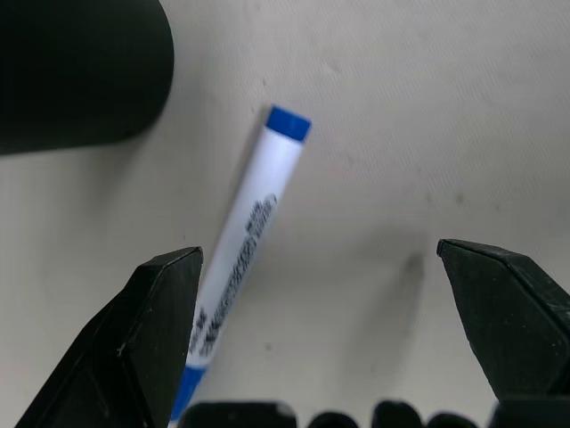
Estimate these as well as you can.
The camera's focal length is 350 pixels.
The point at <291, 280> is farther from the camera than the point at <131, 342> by 7 cm.
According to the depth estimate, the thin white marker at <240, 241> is 12 cm from the camera.
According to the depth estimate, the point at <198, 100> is 12 cm from the camera.
